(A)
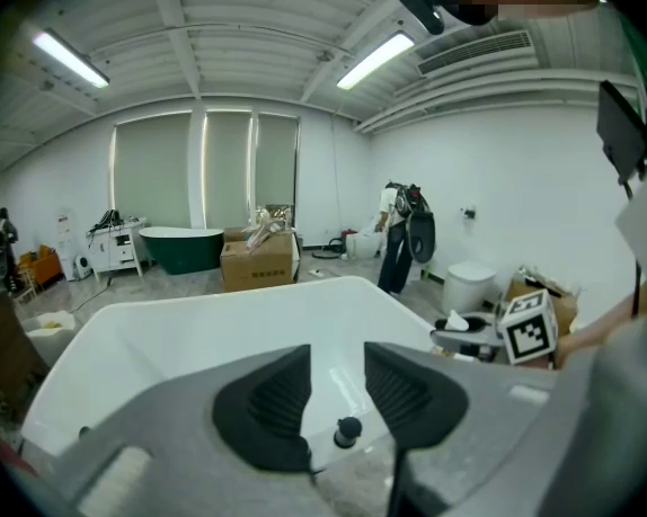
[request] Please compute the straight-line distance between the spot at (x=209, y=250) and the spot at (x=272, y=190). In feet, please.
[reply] 5.1
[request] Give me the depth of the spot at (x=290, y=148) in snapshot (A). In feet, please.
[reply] 9.3
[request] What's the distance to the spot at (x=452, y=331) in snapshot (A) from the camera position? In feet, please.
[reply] 0.7
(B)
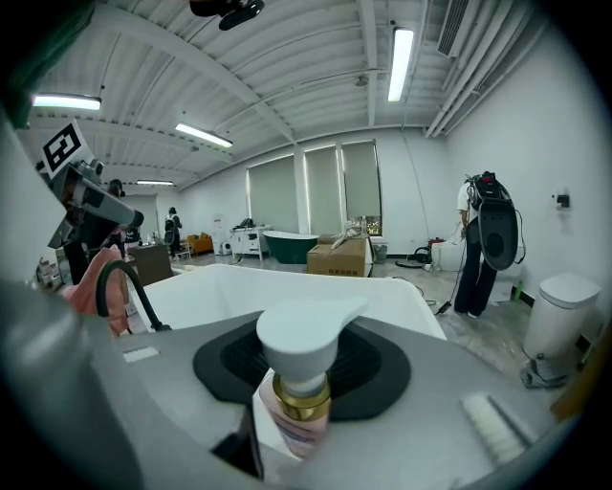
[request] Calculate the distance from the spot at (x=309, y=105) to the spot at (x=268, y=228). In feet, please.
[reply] 9.8
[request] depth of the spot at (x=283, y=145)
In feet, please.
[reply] 10.9
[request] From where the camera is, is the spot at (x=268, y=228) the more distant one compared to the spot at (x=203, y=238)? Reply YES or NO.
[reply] NO.
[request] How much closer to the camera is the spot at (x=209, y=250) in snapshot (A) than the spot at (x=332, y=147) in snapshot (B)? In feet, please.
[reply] 2.9
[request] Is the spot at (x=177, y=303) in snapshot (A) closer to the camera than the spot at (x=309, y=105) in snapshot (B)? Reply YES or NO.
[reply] YES.
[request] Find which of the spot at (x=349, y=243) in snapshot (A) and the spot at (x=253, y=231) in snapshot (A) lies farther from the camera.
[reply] spot at (x=349, y=243) in snapshot (A)
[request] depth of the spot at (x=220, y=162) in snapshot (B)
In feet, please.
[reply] 13.2
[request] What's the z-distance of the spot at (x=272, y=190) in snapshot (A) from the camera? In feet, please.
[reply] 9.8
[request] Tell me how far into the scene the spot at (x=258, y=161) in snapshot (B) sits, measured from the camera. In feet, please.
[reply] 12.2
